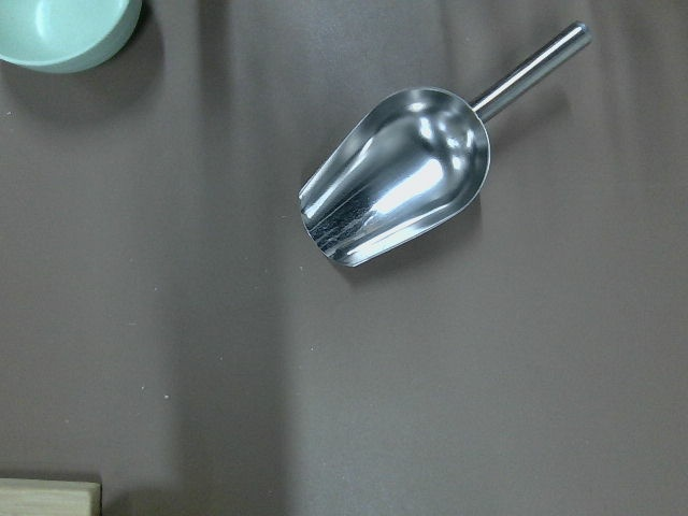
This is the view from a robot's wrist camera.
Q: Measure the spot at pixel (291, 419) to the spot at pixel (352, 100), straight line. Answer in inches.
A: About 10 inches.
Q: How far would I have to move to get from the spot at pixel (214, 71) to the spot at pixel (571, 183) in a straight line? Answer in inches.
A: About 12 inches.
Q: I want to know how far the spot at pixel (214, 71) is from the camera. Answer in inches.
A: About 16 inches.
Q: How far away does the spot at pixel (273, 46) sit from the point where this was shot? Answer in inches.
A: About 16 inches.
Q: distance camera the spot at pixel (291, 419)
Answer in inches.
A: About 15 inches.
